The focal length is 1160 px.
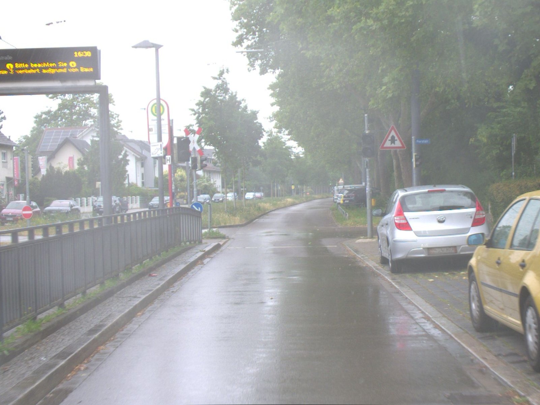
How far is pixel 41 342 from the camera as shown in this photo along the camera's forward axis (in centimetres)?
1052

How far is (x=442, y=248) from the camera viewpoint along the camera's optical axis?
19.2 metres

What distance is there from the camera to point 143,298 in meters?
15.6

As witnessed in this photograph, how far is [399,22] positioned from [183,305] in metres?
11.4

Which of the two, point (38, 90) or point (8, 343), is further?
point (38, 90)

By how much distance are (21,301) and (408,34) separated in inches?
698

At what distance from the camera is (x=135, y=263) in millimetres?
17657

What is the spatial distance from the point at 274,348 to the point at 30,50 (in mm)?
7397

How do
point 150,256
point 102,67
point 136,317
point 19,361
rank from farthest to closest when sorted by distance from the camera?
point 150,256
point 102,67
point 136,317
point 19,361

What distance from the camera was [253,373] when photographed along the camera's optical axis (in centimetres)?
977

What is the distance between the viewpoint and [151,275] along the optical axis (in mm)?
18643

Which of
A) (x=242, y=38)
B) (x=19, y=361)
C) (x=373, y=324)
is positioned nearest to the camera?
(x=19, y=361)

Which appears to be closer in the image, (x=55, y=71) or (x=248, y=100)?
(x=55, y=71)

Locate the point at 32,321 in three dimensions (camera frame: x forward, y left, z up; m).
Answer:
(10.52, 2.16, -1.08)

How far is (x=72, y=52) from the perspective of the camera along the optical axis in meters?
16.7

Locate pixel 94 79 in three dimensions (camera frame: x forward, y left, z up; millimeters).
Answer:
(16747, 2540, 1768)

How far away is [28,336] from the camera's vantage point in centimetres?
1056

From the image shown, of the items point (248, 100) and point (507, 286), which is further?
point (248, 100)

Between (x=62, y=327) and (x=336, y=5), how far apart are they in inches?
688

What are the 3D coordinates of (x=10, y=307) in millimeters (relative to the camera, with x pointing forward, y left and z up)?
(9850, 2203, -890)

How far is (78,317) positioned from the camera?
41.3 ft

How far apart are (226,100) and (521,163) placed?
47.4 ft

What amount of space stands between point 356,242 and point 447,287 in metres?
16.1
